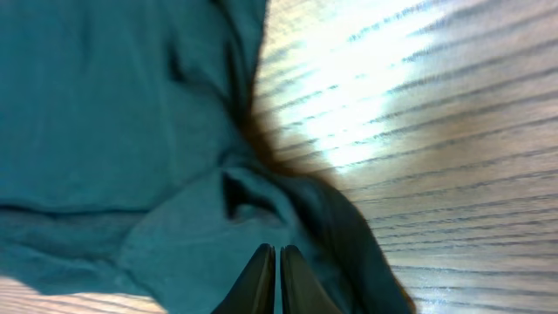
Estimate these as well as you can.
Along the camera's viewing axis, the point at (144, 80) is 7 inches out.
From the viewpoint of this photo, the point at (94, 108) is 8 inches away.
Ranking the point at (518, 107) and the point at (183, 198) by depth, the farther comes out as the point at (183, 198).
The nearer to the camera, of the point at (72, 279) and the point at (481, 65), is the point at (481, 65).
The point at (301, 129) is at a depth of 6 inches.
A straight line from the point at (94, 108) to the point at (72, 279) would be 6 inches long.
